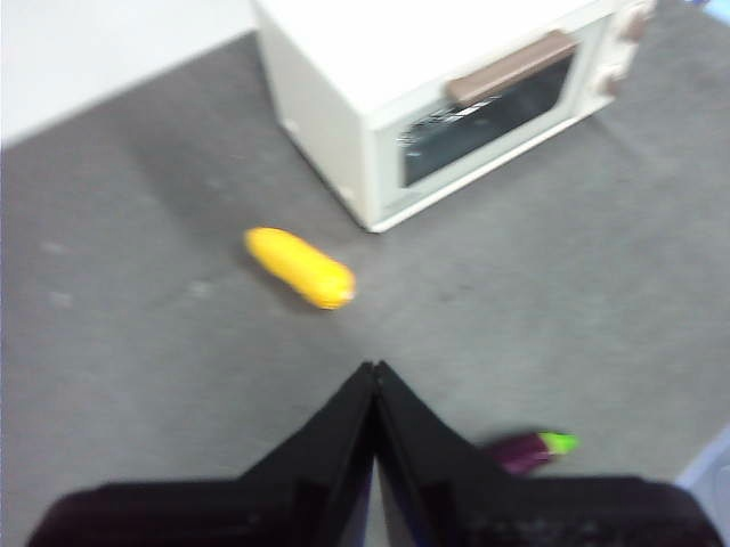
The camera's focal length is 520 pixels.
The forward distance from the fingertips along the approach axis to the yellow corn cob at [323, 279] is 38 cm.
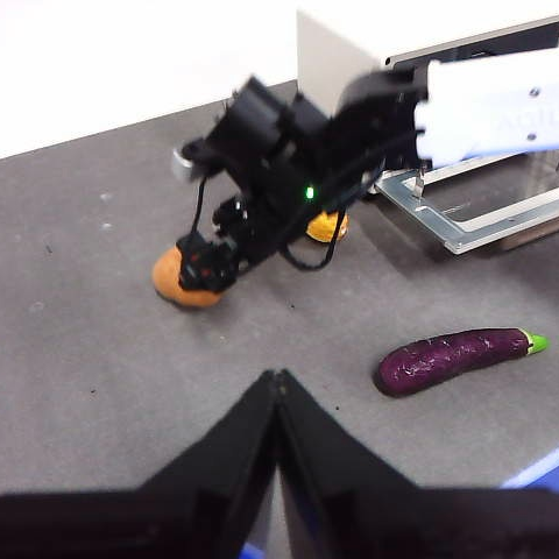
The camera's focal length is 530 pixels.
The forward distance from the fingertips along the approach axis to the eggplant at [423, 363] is 30 cm.
